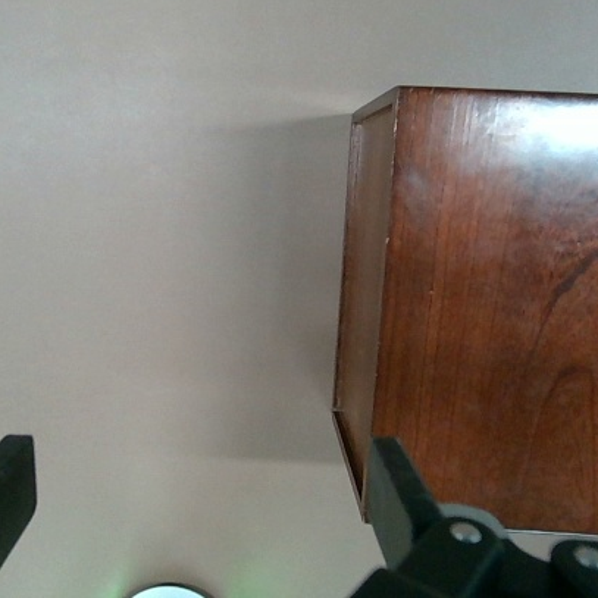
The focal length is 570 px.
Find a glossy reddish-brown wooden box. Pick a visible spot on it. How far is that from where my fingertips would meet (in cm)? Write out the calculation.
Where the fingertips would meet: at (201, 467), depth ≈ 16.4 cm
Glossy reddish-brown wooden box: at (520, 303), depth ≈ 42.8 cm
Forward = object depth - fingertip depth = 42.8 - 16.4 = 26.4 cm
Right of the fingertips ≈ 22.5 cm
Down from the fingertips ≈ -2.3 cm
Straight-line distance = √(forward² + right² + down²) = √(26.4² + 22.5² + (-2.3)²) = 34.8 cm
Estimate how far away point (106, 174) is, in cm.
64.0
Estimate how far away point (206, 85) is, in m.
0.622
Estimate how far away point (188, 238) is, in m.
0.646
